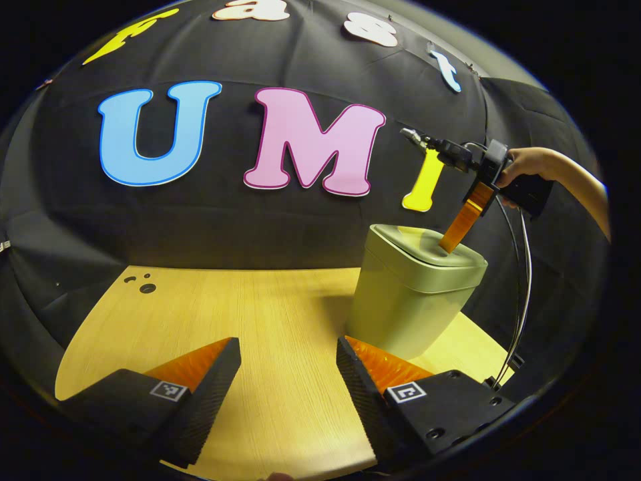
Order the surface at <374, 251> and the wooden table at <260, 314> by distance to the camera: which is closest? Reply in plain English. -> It's the surface at <374, 251>.
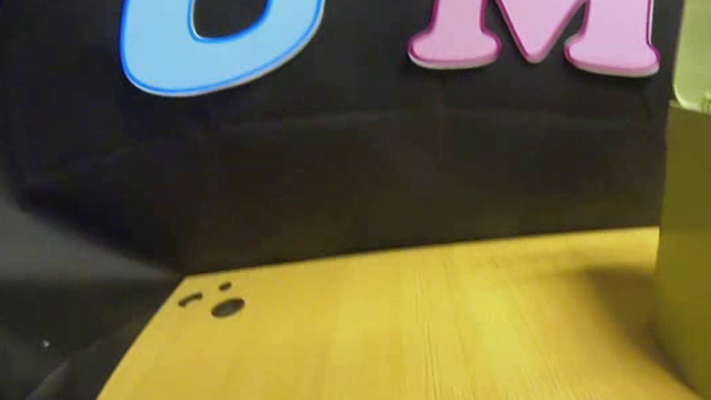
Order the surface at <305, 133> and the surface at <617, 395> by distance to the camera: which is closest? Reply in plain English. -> It's the surface at <617, 395>.
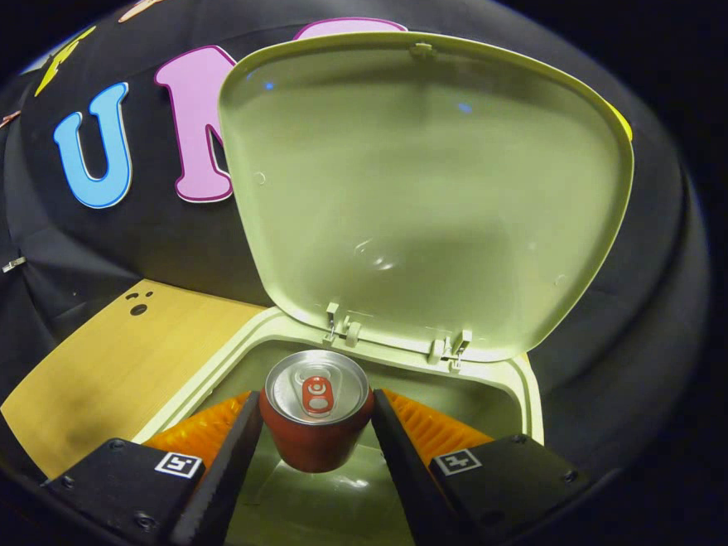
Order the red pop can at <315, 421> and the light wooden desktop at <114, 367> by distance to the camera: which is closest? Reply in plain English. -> It's the red pop can.
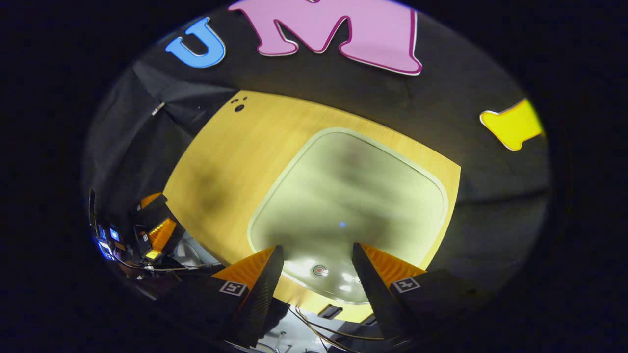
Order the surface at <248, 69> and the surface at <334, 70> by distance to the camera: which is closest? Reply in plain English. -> It's the surface at <334, 70>.
